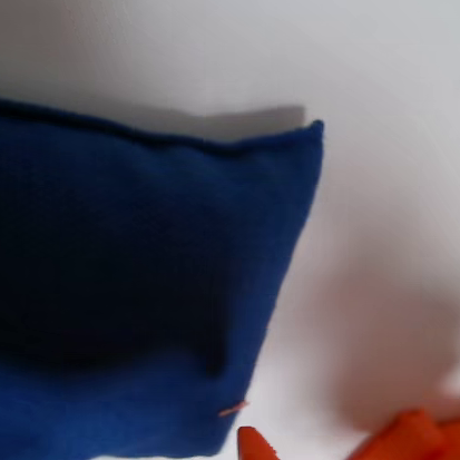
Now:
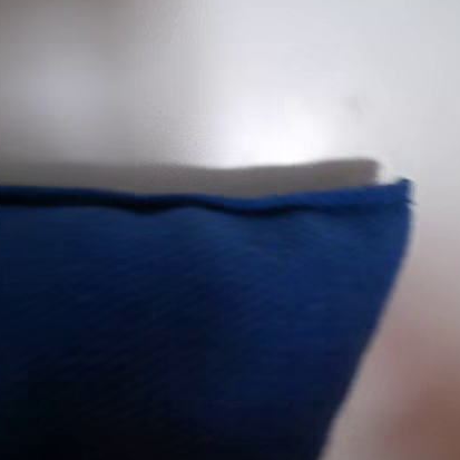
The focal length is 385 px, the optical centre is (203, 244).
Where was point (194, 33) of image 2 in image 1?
out of view
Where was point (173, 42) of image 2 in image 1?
out of view
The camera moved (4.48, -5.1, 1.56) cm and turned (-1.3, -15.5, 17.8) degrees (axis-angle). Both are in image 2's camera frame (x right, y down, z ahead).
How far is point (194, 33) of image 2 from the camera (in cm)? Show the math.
Match in image 1: out of view, so can't triangulate
Depth ~ 7.1 cm
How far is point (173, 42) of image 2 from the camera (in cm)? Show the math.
Match in image 1: out of view, so can't triangulate
Depth ~ 7.1 cm
